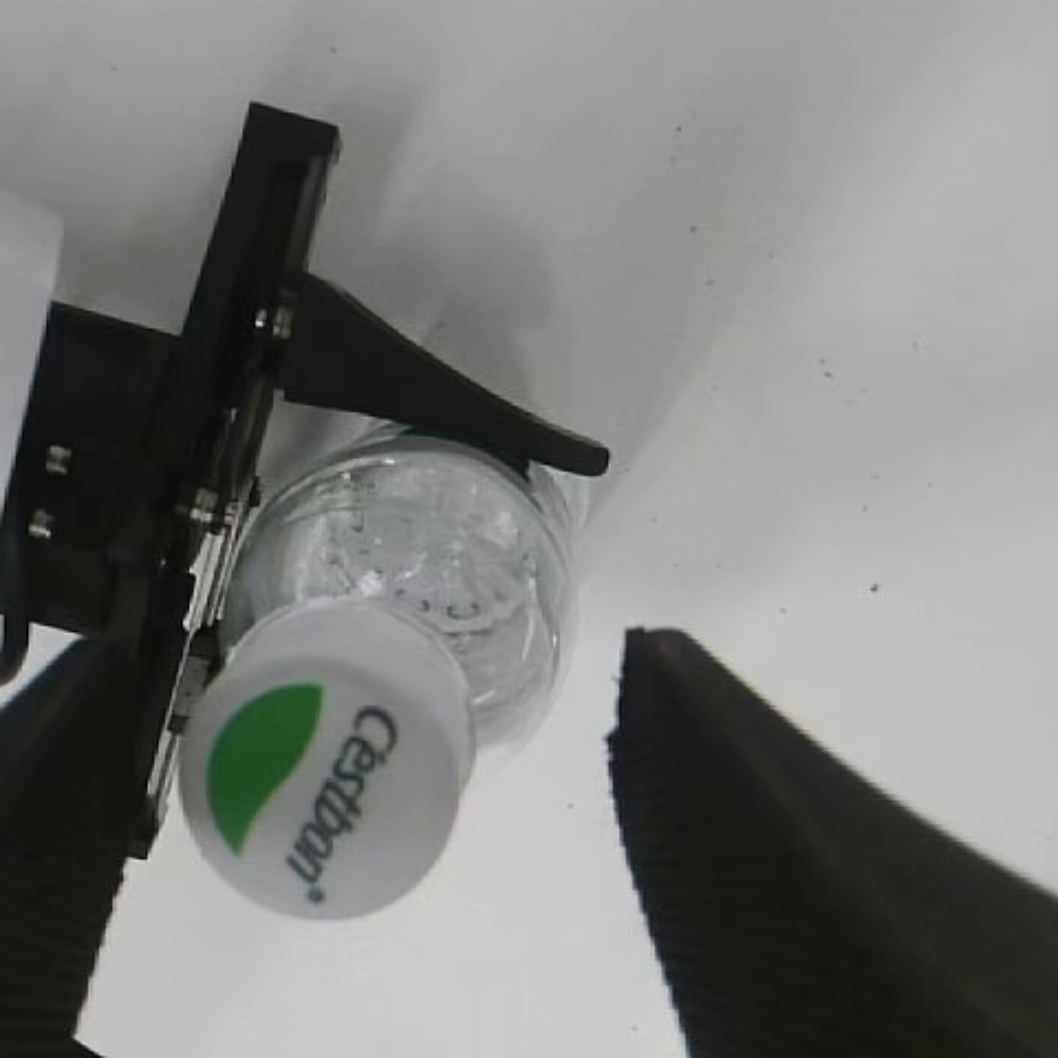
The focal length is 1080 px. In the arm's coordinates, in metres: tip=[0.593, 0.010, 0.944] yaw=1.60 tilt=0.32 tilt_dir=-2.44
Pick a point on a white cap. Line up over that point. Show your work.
White cap: pixel (329, 743)
Spot straight below the gripper: (382, 701)
Gap right in the picture: about -0.006 m
Gap up in the picture: about -0.005 m
Picture right, in the arm's axes = (cos(yaw), sin(yaw)) = (cos(1.60), sin(1.60)) = (-0.029, 1.000)
Picture up, in the arm's axes = (-sin(yaw), cos(yaw)) = (-1.000, -0.029)
Move = gap right * picture right + gap up * picture up = -0.006 * (-0.029, 1.000) + (-0.005) * (-1.000, -0.029) = (0.005, -0.006) m
Target = tip + move = (0.593, 0.010) + (0.005, -0.006) = (0.598, 0.004) m
Distance to move = sqrt(0.005^2 + (-0.006)^2) = 0.008 m
Lined up before the move (within 0.02 m)? 0.008 < 0.02, so yes
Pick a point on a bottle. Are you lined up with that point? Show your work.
Bottle: pixel (393, 622)
Spot straight below the gripper: (382, 701)
Gap right in the picture: about -0.002 m
Gap up in the picture: about 0.005 m
Picture right, in the arm's axes = (cos(yaw), sin(yaw)) = (cos(1.60), sin(1.60)) = (-0.029, 1.000)
Picture up, in the arm's axes = (-sin(yaw), cos(yaw)) = (-1.000, -0.029)
Move = gap right * picture right + gap up * picture up = -0.002 * (-0.029, 1.000) + 0.005 * (-1.000, -0.029) = (-0.005, -0.002) m
Target = tip + move = (0.593, 0.010) + (-0.005, -0.002) = (0.588, 0.008) m
Distance to move = sqrt((-0.005)^2 + (-0.002)^2) = 0.005 m
Lined up (within 0.02 m)? 0.005 < 0.02, so yes
